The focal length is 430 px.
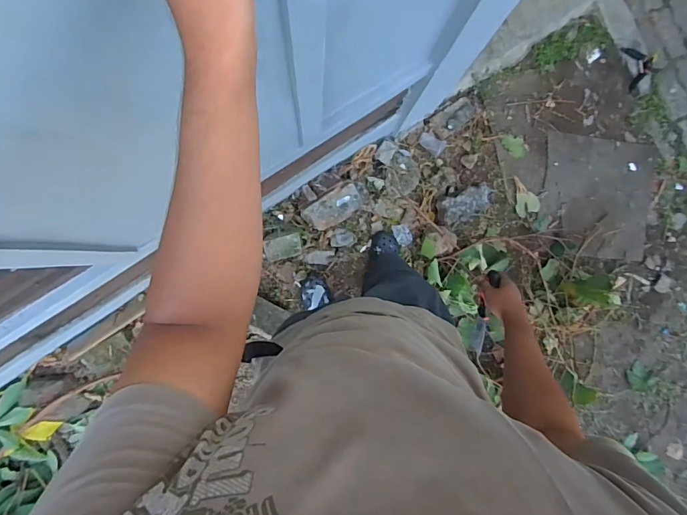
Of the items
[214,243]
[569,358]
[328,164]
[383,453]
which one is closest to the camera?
[383,453]

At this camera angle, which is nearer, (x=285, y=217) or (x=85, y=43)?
(x=85, y=43)

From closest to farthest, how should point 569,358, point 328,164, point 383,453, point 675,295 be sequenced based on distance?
point 383,453
point 328,164
point 569,358
point 675,295

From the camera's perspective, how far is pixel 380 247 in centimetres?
155.8

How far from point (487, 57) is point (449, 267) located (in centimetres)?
80.4

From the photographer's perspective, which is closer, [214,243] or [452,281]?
[214,243]

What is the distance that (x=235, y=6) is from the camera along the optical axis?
0.804 ft

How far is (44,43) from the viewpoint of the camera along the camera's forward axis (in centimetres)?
33.7

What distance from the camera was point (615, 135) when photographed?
1741mm

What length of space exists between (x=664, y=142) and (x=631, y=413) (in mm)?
1195

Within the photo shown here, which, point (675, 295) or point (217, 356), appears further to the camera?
point (675, 295)

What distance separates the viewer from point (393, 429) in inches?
11.91

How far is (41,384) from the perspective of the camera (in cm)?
148.7

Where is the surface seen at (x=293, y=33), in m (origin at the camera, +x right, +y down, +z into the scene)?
(-0.057, -0.259, 0.498)

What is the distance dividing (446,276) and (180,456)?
1.378m

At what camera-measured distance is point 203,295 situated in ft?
1.194

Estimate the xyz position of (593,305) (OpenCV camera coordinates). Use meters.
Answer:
(0.991, 0.192, 1.610)

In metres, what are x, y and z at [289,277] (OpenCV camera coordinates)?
(-0.188, 0.073, 1.548)

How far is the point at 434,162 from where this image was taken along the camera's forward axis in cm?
157.0

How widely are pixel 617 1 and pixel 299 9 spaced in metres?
1.741

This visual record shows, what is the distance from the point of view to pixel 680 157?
1.747 meters

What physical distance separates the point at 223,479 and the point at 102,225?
46.9cm

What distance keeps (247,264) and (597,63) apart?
1886 millimetres
